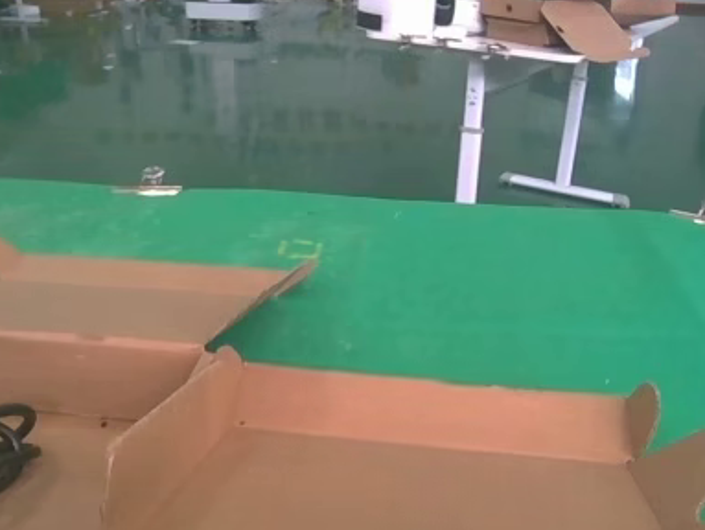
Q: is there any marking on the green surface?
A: yes, there's a faint yellow rectangular outline on it.
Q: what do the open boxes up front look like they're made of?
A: they look like they're made of brown cardboard.
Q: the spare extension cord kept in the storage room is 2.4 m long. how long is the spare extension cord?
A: the spare extension cord is 2.4 m long.
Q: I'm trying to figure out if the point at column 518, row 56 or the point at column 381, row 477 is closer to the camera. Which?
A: The point at column 381, row 477.
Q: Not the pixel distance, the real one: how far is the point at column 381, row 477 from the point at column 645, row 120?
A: 3.352 m.
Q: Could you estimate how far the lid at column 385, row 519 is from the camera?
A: 0.332 m.
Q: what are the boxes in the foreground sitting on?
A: a green covered table
